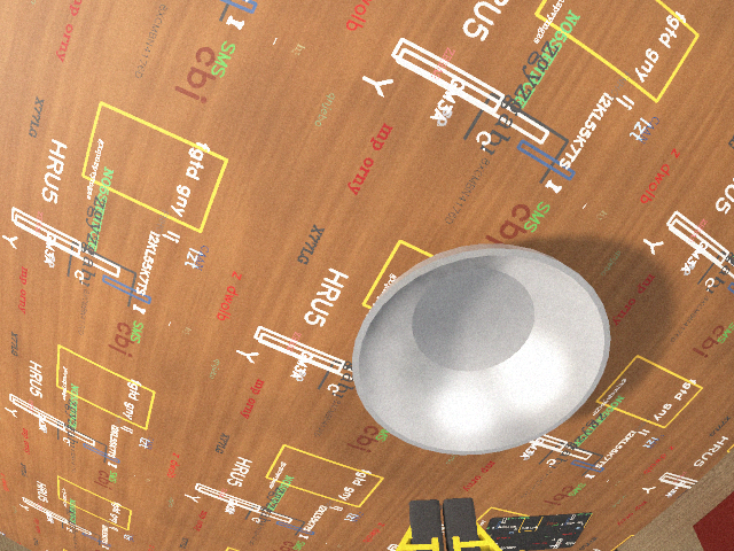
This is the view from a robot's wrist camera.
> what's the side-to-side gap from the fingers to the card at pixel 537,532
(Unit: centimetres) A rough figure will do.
9 centimeters to the right
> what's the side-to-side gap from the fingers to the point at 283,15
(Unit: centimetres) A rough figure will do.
5 centimeters to the left
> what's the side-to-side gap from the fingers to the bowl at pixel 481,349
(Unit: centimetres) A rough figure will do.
3 centimeters to the right
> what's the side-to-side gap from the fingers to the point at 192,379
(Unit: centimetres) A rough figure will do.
13 centimeters to the left
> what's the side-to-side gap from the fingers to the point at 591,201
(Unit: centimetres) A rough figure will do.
8 centimeters to the right
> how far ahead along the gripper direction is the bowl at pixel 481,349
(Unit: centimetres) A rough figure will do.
12 centimeters
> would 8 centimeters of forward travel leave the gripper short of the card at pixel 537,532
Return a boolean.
True
